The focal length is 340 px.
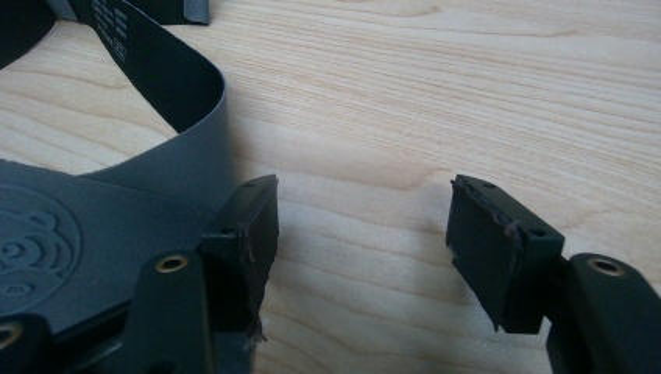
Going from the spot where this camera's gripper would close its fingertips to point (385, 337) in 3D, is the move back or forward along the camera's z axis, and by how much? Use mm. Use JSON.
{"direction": "back", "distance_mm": 18}

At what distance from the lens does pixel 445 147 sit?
12.7 cm

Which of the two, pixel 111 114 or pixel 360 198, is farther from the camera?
pixel 111 114

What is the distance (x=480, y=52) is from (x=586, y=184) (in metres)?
0.07

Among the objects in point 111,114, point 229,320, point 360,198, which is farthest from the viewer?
point 111,114

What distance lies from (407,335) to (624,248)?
7.6 cm

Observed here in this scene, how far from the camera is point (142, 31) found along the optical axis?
130mm

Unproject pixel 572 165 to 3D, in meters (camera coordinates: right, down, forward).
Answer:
(0.089, -0.008, 0.123)

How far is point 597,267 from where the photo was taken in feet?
0.20

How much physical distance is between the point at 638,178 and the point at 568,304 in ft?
0.30

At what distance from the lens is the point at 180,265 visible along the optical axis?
2.51 inches

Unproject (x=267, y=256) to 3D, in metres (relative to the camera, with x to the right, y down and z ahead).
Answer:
(-0.015, 0.017, 0.082)

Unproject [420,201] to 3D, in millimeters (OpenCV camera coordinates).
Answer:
(31, 5, 116)

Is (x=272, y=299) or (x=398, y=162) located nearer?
(x=272, y=299)

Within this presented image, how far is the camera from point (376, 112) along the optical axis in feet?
0.45

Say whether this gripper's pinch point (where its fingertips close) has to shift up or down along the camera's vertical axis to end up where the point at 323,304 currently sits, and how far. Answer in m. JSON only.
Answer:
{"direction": "down", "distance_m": 0.028}

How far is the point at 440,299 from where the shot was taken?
10.0 cm

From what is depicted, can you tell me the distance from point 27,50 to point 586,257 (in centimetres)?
22.3

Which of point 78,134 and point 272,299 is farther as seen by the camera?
point 78,134

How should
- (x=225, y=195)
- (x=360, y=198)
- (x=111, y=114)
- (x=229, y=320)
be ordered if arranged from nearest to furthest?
(x=229, y=320) < (x=225, y=195) < (x=360, y=198) < (x=111, y=114)

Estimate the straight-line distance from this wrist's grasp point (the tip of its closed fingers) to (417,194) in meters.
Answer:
0.02

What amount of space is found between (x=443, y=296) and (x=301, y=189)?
57 millimetres

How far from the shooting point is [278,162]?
0.408 feet

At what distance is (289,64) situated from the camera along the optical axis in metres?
0.15

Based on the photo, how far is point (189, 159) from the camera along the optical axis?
0.09 metres

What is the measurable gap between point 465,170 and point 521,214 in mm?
53

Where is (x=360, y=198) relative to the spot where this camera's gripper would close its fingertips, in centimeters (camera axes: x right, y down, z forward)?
(0.2, -0.2, 0.4)
